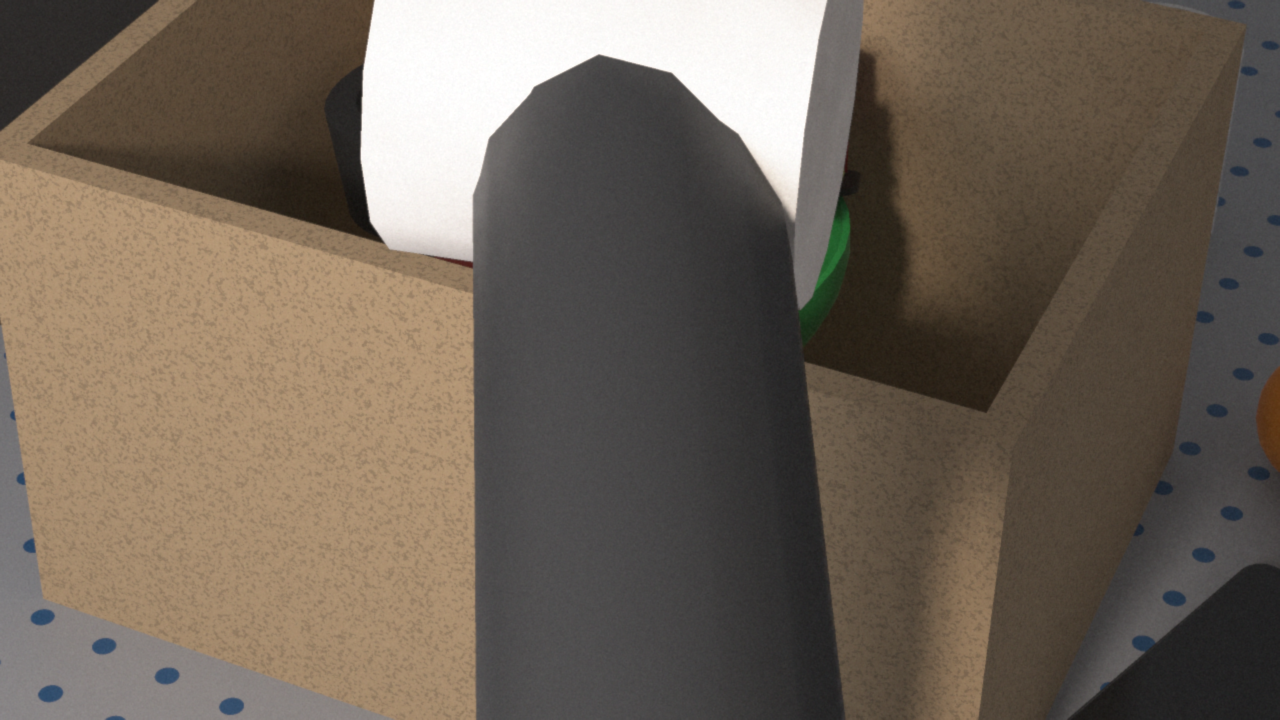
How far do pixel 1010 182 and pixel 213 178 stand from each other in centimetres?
33.8

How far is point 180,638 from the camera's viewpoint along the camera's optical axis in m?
1.115

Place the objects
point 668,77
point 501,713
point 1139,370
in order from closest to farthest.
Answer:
point 501,713 < point 668,77 < point 1139,370

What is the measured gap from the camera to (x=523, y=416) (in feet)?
1.783

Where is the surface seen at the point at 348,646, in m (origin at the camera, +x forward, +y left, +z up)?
(1.073, 0.114, -0.112)

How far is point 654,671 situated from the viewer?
49.0 centimetres

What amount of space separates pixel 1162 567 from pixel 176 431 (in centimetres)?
42.2

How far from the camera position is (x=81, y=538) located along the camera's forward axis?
3.630ft

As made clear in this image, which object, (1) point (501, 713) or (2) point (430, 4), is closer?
(1) point (501, 713)

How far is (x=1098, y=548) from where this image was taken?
3.618 ft

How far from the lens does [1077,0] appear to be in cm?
111.2

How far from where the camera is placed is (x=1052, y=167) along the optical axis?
3.801 feet

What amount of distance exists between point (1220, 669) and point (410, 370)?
363mm

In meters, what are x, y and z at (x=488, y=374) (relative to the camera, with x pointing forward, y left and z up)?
(0.564, 0.031, -0.003)

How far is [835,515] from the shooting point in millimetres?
927

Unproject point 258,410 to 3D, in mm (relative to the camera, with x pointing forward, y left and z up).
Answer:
(1020, 142, -19)

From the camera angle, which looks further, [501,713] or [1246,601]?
[1246,601]

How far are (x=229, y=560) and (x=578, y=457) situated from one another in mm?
571

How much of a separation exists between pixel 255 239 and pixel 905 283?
1.182 feet

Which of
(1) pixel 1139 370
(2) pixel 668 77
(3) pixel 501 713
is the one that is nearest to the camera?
(3) pixel 501 713

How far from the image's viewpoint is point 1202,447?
4.046 ft

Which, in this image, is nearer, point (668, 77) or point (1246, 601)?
point (668, 77)

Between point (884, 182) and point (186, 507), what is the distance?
0.341m
